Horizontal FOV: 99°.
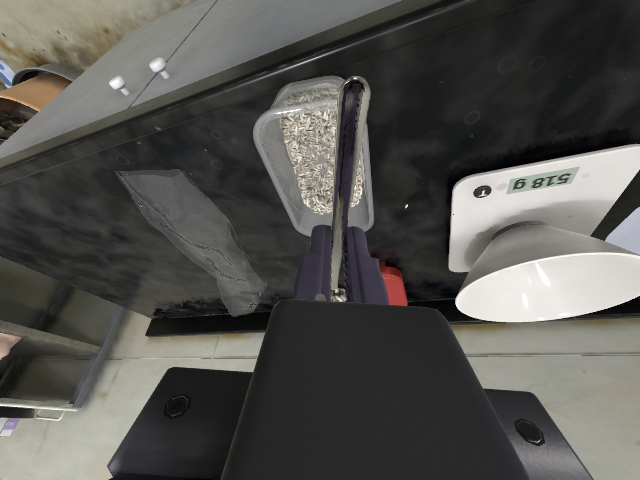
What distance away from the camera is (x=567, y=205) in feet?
1.04

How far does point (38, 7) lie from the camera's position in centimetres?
83.2

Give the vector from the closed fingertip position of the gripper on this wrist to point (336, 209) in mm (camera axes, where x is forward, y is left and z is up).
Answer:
(-24, 2, 15)

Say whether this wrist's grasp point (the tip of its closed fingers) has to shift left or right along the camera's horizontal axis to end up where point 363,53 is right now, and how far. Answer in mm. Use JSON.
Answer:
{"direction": "right", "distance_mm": 24}

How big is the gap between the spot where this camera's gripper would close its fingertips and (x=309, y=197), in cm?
16.4

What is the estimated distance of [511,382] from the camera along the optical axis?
0.49 m

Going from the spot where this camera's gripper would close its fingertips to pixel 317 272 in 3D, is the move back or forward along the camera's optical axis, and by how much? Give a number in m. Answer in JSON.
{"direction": "back", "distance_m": 0.053}

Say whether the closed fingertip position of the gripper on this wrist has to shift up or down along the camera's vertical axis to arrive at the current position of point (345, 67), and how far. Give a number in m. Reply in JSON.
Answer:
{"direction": "up", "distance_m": 0.142}

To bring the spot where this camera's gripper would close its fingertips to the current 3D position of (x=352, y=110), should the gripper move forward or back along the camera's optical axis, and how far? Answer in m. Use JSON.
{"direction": "back", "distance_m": 0.056}

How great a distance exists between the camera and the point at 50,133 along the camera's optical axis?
44.8 cm

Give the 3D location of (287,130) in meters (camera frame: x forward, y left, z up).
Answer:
(0.258, 0.030, 0.102)

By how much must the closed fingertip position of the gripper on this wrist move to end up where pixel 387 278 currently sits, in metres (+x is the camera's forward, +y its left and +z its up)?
(0.307, -0.106, -0.068)

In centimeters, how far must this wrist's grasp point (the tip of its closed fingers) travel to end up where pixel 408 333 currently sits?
12.6

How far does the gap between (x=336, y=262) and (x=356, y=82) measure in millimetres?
98

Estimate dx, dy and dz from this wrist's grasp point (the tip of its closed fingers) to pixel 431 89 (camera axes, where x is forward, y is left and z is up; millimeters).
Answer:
(70, -86, 129)

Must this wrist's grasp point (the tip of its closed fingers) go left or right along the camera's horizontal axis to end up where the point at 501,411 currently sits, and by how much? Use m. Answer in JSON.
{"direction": "right", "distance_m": 0.026}

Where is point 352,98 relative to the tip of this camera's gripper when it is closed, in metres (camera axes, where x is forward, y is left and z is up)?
(-0.060, -0.002, 0.054)

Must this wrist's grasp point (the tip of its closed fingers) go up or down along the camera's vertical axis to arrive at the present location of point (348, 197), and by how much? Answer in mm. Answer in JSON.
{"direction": "up", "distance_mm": 21}
